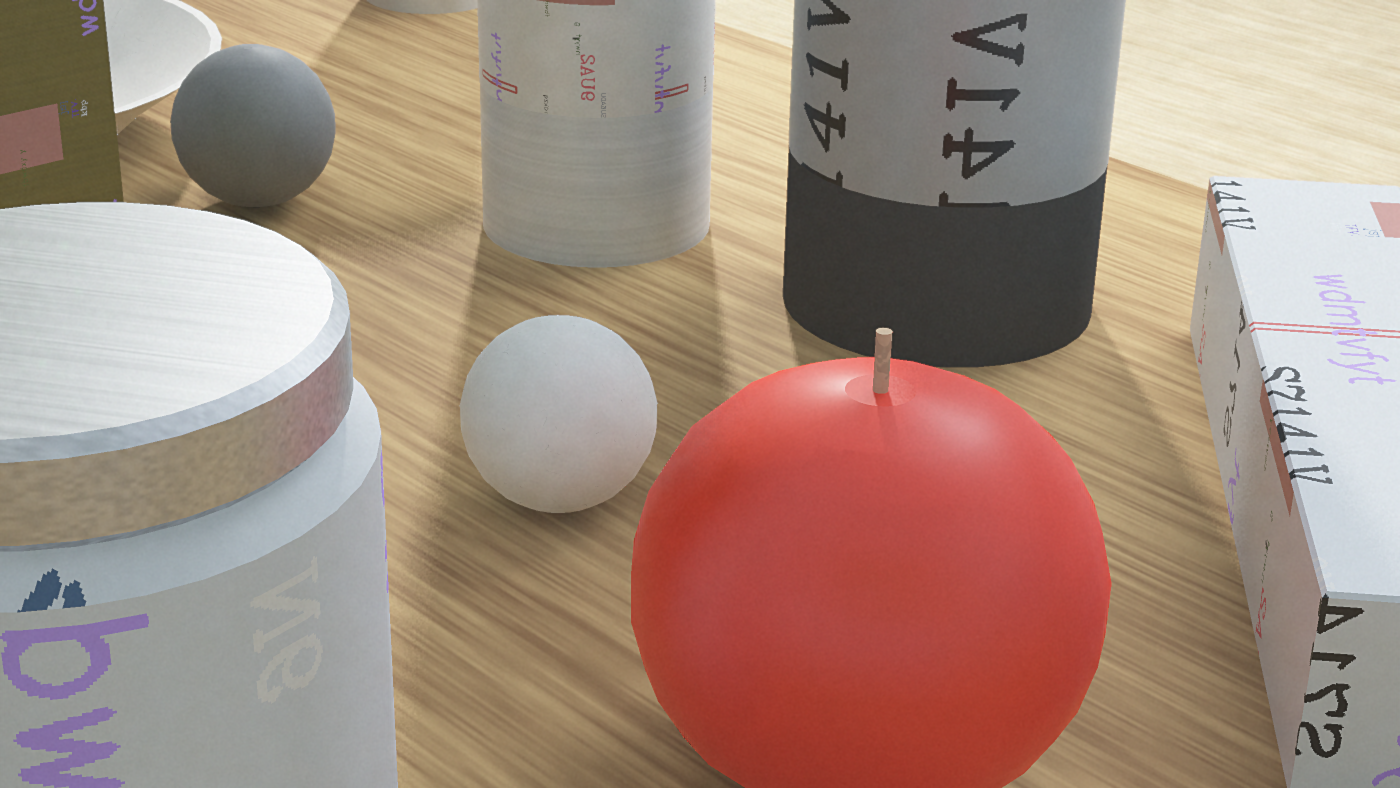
Tell me the distance between the camera and the ball at [558, 413]. I need it in mm. Just the number.
439
What's the z-distance of point [86, 364] from the camera in mm? Just the number.
278
Okay, point [1327, 199] versus point [1108, 213]: which one's closer to the camera?
point [1327, 199]
What's the depth to point [1158, 604] in mm? Just the number.
436
What distance separates point [344, 454] from the camera in mm? Just the number.
295
